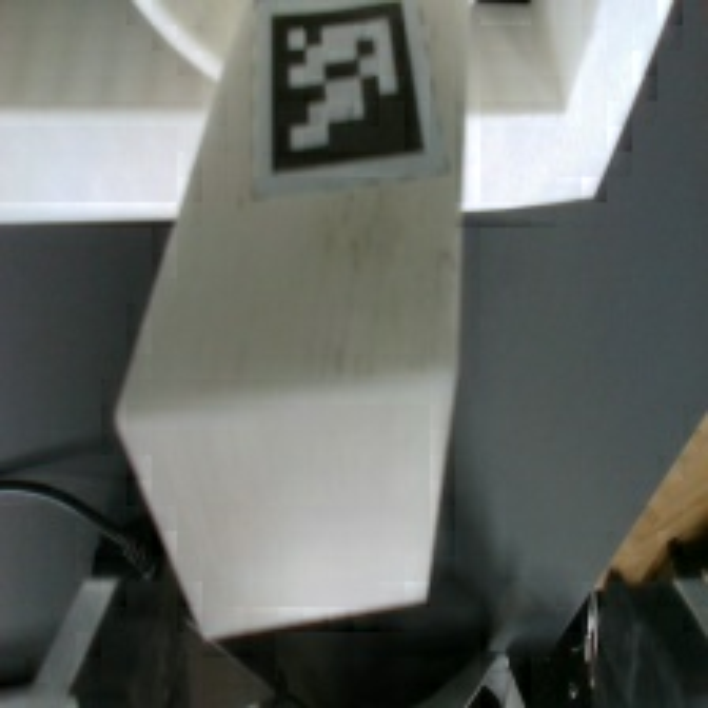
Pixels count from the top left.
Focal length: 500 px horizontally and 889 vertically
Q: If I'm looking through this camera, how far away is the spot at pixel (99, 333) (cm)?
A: Approximately 19.9cm.
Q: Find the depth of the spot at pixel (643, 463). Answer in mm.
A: Approximately 318mm.
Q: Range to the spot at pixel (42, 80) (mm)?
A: Approximately 120mm.
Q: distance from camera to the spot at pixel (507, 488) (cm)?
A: Approximately 31.0cm.
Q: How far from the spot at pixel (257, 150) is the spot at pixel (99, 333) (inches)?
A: Approximately 6.3in.
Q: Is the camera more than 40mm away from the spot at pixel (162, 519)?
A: Yes.
